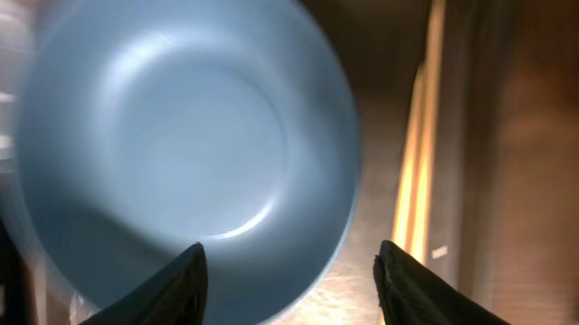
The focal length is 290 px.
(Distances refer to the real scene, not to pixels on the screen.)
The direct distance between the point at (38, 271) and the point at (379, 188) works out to 0.26 meters.
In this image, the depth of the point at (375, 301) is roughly 0.18 meters.
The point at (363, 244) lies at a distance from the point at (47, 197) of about 0.20 meters.
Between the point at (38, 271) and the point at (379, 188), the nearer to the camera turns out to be the point at (379, 188).
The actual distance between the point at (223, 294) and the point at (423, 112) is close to 0.16 meters.
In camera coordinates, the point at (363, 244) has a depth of 0.18 meters.
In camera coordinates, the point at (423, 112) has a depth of 0.16 meters.
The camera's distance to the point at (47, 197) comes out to 0.18 meters.
